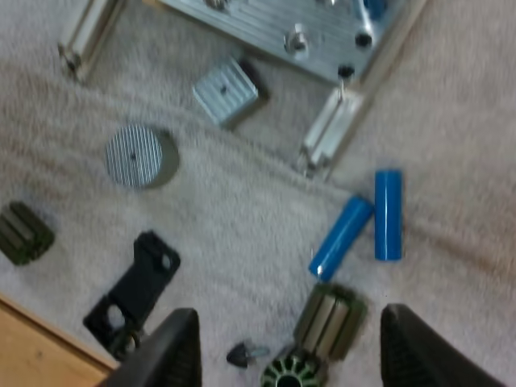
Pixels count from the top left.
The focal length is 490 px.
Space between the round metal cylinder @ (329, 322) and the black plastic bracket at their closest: 4.3 inches
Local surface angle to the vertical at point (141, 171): 88 degrees
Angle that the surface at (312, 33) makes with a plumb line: 90 degrees
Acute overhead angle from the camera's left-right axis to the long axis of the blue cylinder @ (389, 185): 89 degrees
